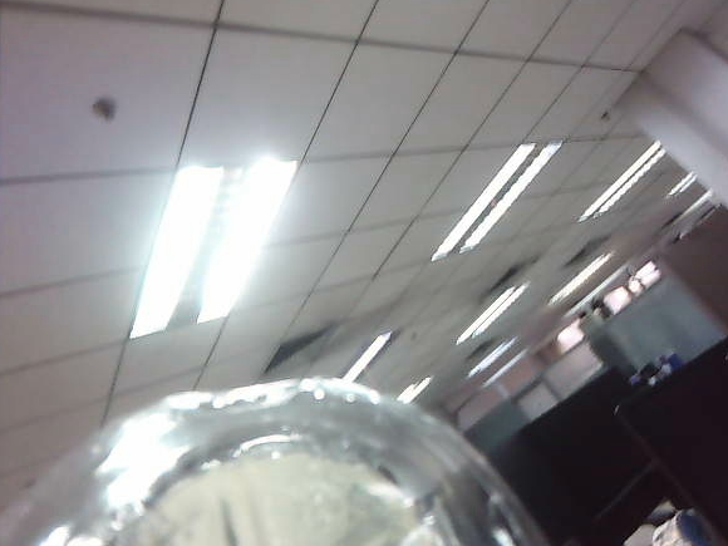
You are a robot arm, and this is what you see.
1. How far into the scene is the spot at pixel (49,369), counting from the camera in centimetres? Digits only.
251
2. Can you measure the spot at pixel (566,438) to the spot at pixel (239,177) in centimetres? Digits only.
148
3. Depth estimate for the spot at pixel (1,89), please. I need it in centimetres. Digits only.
143
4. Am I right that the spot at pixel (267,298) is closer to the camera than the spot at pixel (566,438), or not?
no
